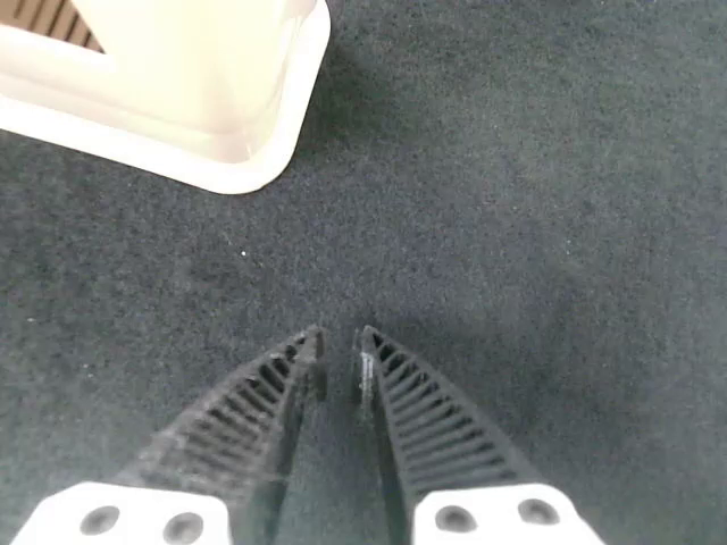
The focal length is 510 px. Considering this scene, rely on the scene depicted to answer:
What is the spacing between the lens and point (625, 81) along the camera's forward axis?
0.530 ft

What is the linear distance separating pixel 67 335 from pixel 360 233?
0.080m

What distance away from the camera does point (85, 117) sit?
0.135 m

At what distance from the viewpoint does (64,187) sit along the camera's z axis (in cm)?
13.5

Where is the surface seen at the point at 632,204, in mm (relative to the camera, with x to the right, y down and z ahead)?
(83, -18, 156)

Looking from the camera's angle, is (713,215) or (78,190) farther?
(713,215)

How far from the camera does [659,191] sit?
15.8 centimetres

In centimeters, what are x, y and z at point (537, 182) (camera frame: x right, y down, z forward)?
(5.3, -2.5, 15.3)

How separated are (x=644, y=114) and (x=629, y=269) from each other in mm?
50

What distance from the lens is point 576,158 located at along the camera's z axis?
156 millimetres

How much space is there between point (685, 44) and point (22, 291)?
0.686 ft

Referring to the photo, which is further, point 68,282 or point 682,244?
point 682,244

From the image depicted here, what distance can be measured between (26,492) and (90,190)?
76 millimetres

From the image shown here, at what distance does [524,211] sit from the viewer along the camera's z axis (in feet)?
0.497

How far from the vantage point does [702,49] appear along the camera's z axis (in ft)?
0.548

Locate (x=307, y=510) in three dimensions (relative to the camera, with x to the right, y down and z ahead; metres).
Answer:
(-0.013, 0.063, 0.133)

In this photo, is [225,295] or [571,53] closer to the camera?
[225,295]

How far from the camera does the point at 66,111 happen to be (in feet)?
0.443

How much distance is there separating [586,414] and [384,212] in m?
0.081

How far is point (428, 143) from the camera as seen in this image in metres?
0.150

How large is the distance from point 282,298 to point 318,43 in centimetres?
7.4
